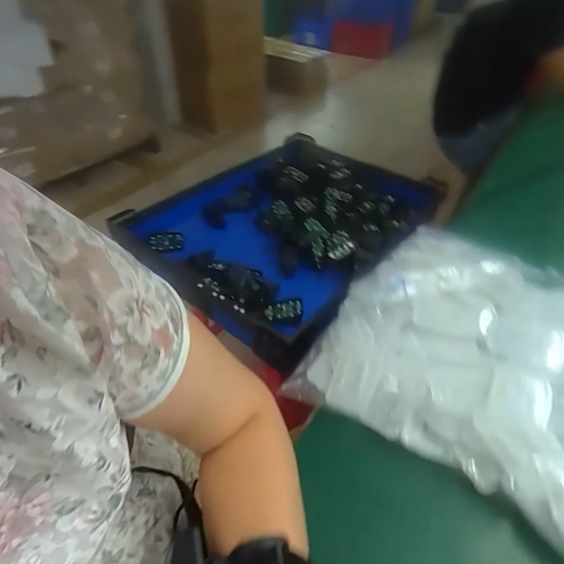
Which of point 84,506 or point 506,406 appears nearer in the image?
point 84,506

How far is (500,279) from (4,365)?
446mm

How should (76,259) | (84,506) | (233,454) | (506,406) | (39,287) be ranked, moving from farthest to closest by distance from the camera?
(506,406), (233,454), (84,506), (76,259), (39,287)

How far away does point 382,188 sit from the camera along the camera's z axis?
34.40 inches

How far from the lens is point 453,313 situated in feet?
1.305

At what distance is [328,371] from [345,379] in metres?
0.027

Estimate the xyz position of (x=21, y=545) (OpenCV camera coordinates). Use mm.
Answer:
(-133, 134, 190)

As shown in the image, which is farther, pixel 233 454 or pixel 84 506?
pixel 233 454

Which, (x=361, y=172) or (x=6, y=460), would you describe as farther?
(x=361, y=172)

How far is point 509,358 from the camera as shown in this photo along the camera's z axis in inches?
14.15

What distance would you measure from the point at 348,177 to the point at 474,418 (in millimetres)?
677

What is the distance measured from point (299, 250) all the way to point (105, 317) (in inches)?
23.20

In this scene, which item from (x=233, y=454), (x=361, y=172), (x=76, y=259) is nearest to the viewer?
(x=76, y=259)

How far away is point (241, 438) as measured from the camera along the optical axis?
28.4 cm

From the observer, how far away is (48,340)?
0.540 ft

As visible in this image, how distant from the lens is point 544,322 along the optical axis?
37.5cm

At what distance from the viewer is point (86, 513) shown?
20.9 centimetres

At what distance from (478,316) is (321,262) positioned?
1.275 feet

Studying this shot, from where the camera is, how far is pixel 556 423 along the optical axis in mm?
306

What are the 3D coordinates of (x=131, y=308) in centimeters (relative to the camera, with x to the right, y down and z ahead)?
(-8.5, 1.5, 21.1)

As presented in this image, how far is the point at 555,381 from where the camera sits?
0.335 m

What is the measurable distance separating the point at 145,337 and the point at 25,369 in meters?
0.064

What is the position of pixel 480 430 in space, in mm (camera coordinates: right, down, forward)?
(164, 123, 310)
